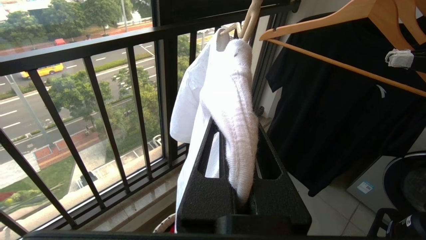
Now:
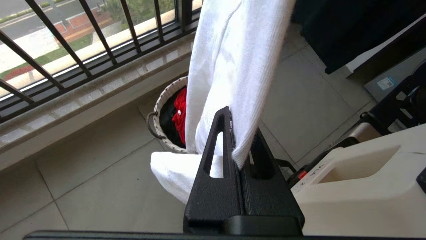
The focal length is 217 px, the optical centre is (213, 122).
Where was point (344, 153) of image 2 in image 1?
out of view
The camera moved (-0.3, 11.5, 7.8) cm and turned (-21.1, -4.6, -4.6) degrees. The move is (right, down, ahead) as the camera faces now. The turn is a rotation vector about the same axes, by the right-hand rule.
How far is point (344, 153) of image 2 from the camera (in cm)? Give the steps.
In image 1: out of view, so can't triangulate
Depth ≈ 38.1 cm
